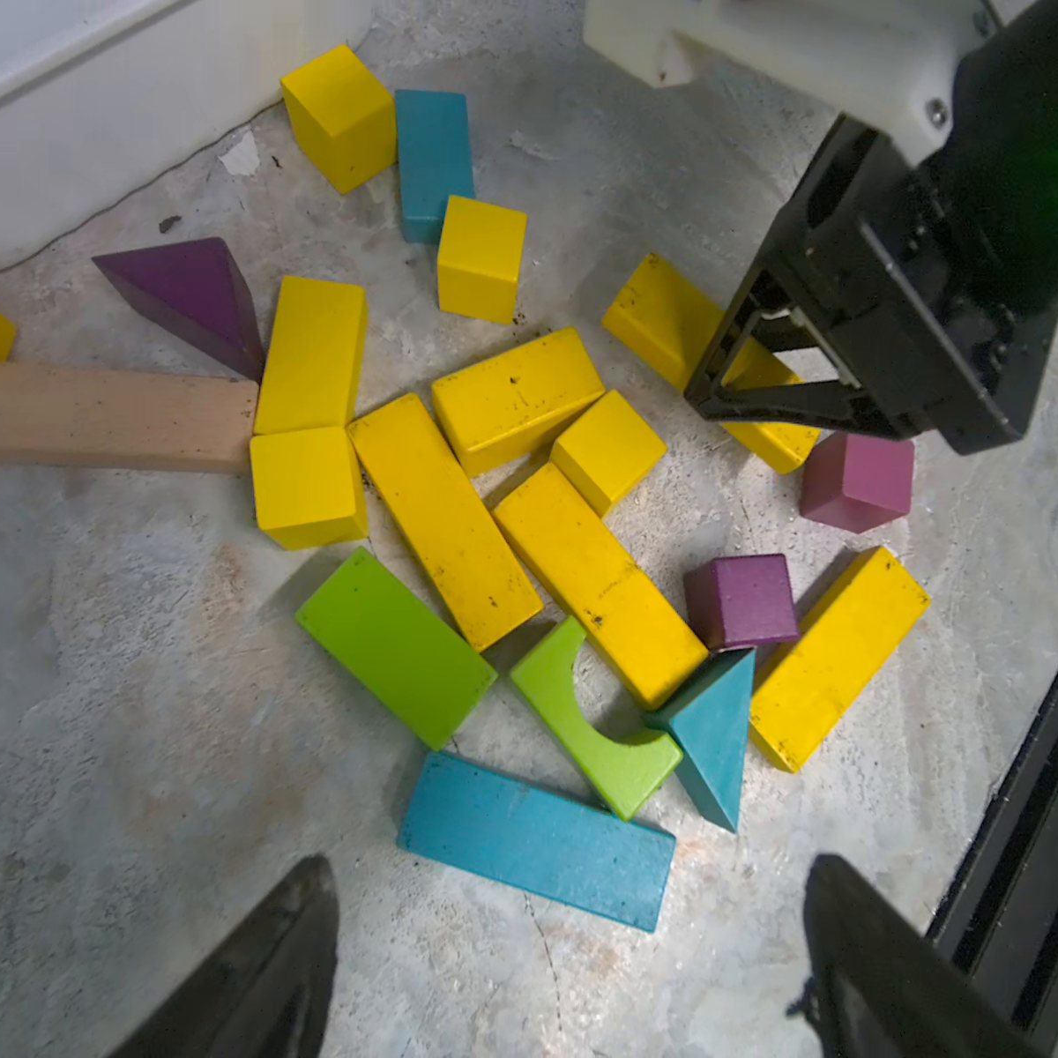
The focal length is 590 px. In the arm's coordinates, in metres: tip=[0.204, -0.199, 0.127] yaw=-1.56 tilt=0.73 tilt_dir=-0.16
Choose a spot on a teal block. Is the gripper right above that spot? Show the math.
Teal block: pixel (495, 828)
Where the gripper would land: (522, 784)
Offset right in the image ≈ -0.008 m
Offset up in the image ≈ -0.013 m
Image right, in the arm's axes = (cos(yaw), sin(yaw)) = (cos(-1.56), sin(-1.56)) = (0.011, -1.000)
Image up, in the arm's axes = (-sin(yaw), cos(yaw)) = (1.000, 0.011)
Move = offset right × image right + offset up × image up = -0.008 × (0.011, -1.000) + (-0.013) × (1.000, 0.011) = (-0.013, 0.008) m
Target = tip + move = (0.204, -0.199) + (-0.013, 0.008) = (0.191, -0.191) m
Distance to move = √((-0.013)² + 0.008²) = 0.015 m
Lined up (within 0.02 m)? 0.015 < 0.02, so yes
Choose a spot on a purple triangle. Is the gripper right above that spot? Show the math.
Purple triangle: pixel (184, 284)
Where the gripper would land: (522, 784)
Offset right in the image ≈ -0.117 m
Offset up in the image ≈ 0.153 m
Image right, in the arm's axes = (cos(yaw), sin(yaw)) = (cos(-1.56), sin(-1.56)) = (0.011, -1.000)
Image up, in the arm's axes = (-sin(yaw), cos(yaw)) = (1.000, 0.011)
Move = offset right × image right + offset up × image up = -0.117 × (0.011, -1.000) + 0.153 × (1.000, 0.011) = (0.152, 0.119) m
Target = tip + move = (0.204, -0.199) + (0.152, 0.119) = (0.356, -0.080) m
Distance to move = √(0.152² + 0.119²) = 0.193 m
Lined up (within 0.02 m)? 0.193 ≥ 0.02, so no
